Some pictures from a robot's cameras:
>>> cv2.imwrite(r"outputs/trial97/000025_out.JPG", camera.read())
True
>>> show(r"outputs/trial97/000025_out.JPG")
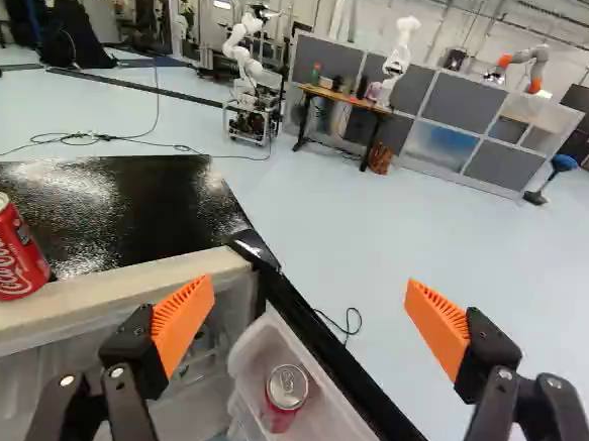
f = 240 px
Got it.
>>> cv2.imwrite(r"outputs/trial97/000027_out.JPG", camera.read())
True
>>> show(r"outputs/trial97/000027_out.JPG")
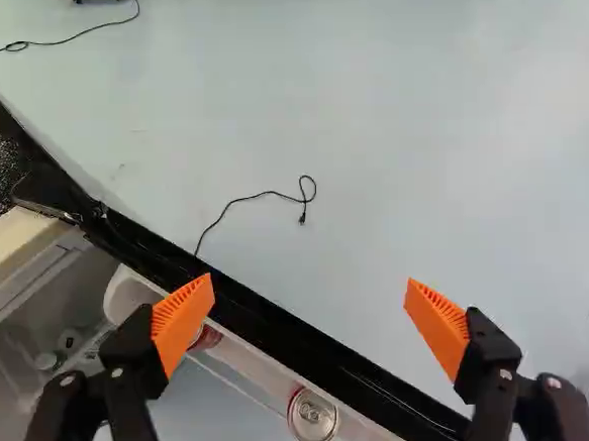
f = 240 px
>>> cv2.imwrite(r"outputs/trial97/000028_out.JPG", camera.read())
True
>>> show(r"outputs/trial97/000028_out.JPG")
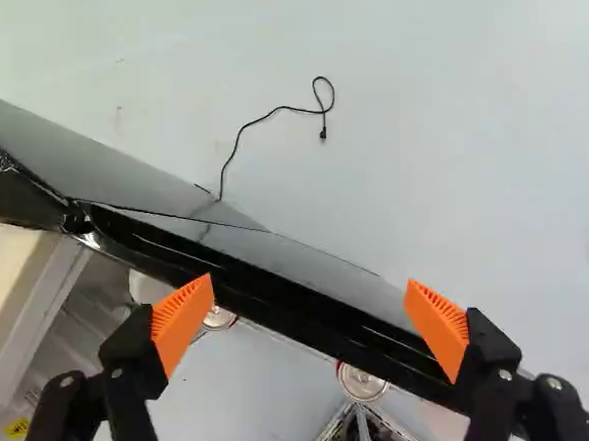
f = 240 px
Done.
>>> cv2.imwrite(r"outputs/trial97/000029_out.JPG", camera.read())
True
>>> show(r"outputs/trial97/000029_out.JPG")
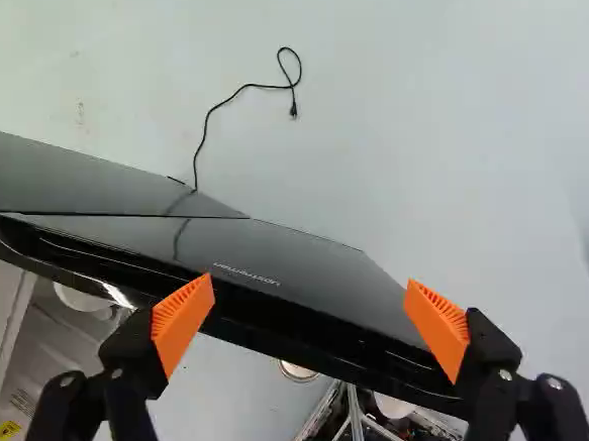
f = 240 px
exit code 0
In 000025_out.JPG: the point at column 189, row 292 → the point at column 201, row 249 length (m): 0.23
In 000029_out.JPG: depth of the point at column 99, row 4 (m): 1.17
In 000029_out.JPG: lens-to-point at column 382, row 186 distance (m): 0.98
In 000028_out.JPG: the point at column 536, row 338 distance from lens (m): 0.88
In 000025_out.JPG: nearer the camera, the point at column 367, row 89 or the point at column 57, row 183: point at column 57, row 183
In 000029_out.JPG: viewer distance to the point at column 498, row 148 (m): 0.92
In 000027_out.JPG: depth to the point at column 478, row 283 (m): 1.08
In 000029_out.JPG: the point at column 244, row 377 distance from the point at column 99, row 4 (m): 1.79
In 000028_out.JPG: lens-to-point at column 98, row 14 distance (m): 1.31
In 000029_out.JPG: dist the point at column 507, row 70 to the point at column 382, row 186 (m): 0.67
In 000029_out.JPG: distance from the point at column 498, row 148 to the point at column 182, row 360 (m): 1.54
